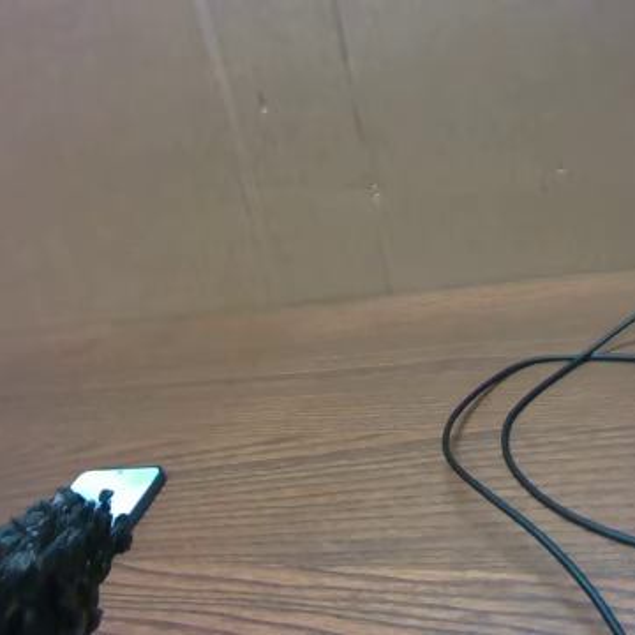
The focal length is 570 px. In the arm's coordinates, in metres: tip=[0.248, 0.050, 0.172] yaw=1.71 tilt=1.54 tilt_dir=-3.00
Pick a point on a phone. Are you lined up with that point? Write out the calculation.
Phone: at (133, 484)
Spot straight below the gripper: below the image
Offset right in the image ≈ -0.229 m
Offset up in the image ≈ 0.252 m
Image right, in the arm's axes = (cos(yaw), sin(yaw)) = (cos(1.71), sin(1.71)) = (-0.139, 0.990)
Image up, in the arm's axes = (-sin(yaw), cos(yaw)) = (-0.990, -0.139)
Move = offset right * image right + offset up * image up = -0.229 * (-0.139, 0.990) + 0.252 * (-0.990, -0.139) = (-0.218, -0.262) m
Target = tip + move = (0.248, 0.050) + (-0.218, -0.262) = (0.030, -0.212) m
Length of the move = sqrt((-0.218)^2 + (-0.262)^2) = 0.341 m
Lined up (within 0.02 m)? 0.341 >= 0.02, so no
